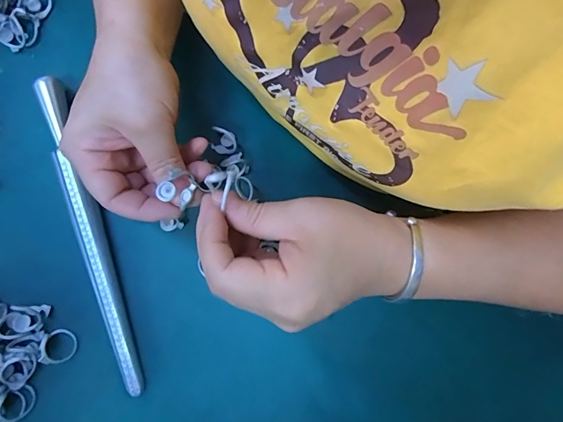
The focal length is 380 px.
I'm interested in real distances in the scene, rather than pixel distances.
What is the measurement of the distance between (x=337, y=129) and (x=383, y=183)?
0.127ft

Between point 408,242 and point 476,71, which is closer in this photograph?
point 476,71

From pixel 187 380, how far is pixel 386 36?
252 mm

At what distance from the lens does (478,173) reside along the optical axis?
0.165 m

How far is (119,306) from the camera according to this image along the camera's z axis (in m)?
0.273

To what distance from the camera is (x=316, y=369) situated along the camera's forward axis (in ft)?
0.919

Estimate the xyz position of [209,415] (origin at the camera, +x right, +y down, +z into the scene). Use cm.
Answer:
(-5.1, 14.2, 27.4)

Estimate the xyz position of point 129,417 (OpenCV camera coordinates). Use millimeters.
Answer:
(-106, 143, 272)

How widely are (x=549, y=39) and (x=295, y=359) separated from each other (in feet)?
0.783

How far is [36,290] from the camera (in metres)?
0.278

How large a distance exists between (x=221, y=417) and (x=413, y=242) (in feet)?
0.590

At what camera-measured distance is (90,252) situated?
0.885 feet

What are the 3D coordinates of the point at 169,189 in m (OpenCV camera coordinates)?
(-0.064, -0.012, 0.216)

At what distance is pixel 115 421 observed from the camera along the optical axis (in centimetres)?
27.2

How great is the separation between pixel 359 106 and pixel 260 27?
0.065 m

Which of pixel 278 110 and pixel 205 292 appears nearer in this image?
pixel 278 110

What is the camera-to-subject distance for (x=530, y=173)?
0.148 meters

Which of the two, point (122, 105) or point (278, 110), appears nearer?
point (122, 105)

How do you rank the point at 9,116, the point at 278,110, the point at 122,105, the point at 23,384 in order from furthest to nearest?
the point at 9,116 → the point at 23,384 → the point at 278,110 → the point at 122,105

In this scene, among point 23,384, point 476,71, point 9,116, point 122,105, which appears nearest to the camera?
point 476,71

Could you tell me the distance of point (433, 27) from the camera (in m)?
0.146

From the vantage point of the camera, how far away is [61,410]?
27.1 centimetres

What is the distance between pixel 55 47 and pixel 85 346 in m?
0.243
